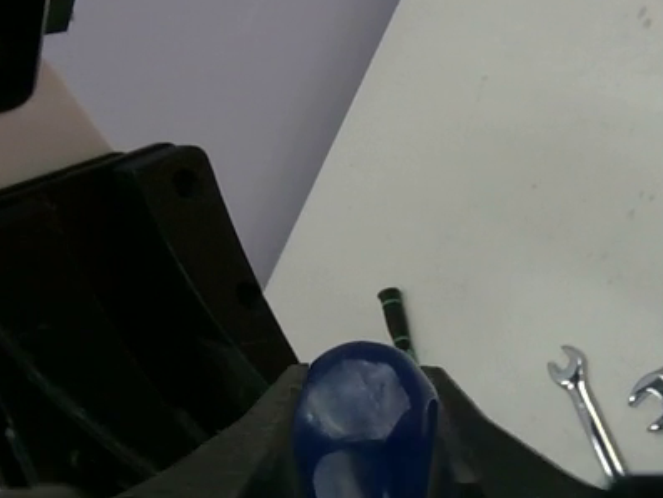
Operator: Give me the range from the camera to the blue screwdriver @ 361,477. (in centimeters) Reply in plain English.
Robot: Somewhere near 11.1 cm.
Operator: Please tell me the depth of the surface at 652,50 as seen from the camera. (in centimeters) Reply in plain English.
Robot: The depth is 42.9 cm.
Operator: What's the camera depth reading for the surface at 518,480? (in centimeters) Reply in plain English.
Robot: Depth: 8.0 cm.
Operator: How far is the surface at 403,106 from the blue screwdriver @ 361,477? (in centimeters) Reply in plain English.
Robot: They're about 55.1 cm apart.
Operator: The surface at 269,159 — depth? (in centimeters) Reply in plain English.
Robot: 73.6 cm, roughly.
Operator: Please tell me the depth of the surface at 318,438 as seen from the camera. (in centimeters) Reply in plain English.
Robot: Looks like 11.3 cm.
